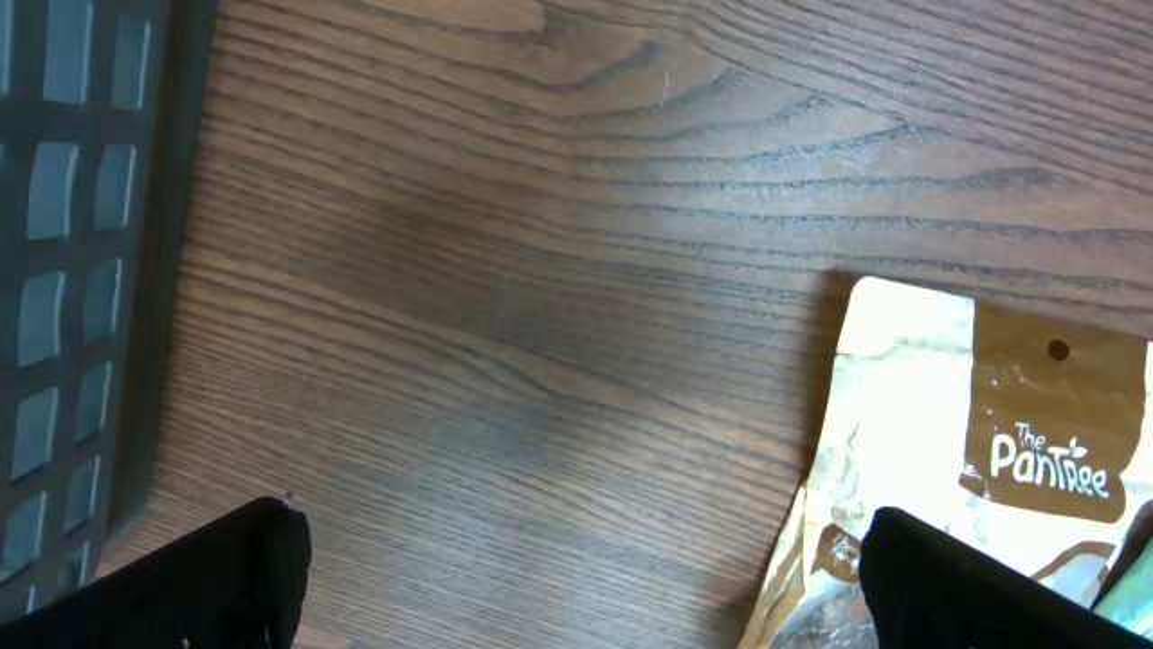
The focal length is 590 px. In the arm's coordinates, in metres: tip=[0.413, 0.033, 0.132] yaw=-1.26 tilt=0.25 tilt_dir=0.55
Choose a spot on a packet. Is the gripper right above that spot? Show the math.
Packet: pixel (982, 433)
Going straight down, the gripper lands at: (598, 336)
Gap right in the image: about 0.128 m
Gap up in the image: about -0.020 m
Image right, in the arm's axes = (cos(yaw), sin(yaw)) = (cos(-1.26), sin(-1.26)) = (0.306, -0.952)
Image up, in the arm's axes = (-sin(yaw), cos(yaw)) = (0.952, 0.306)
Move = gap right * image right + gap up * image up = 0.128 * (0.306, -0.952) + (-0.020) * (0.952, 0.306) = (0.020, -0.128) m
Target = tip + move = (0.413, 0.033) + (0.020, -0.128) = (0.433, -0.095) m
Length of the move = sqrt(0.020^2 + (-0.128)^2) = 0.130 m
Lined up (within 0.02 m)? 0.130 >= 0.02, so no
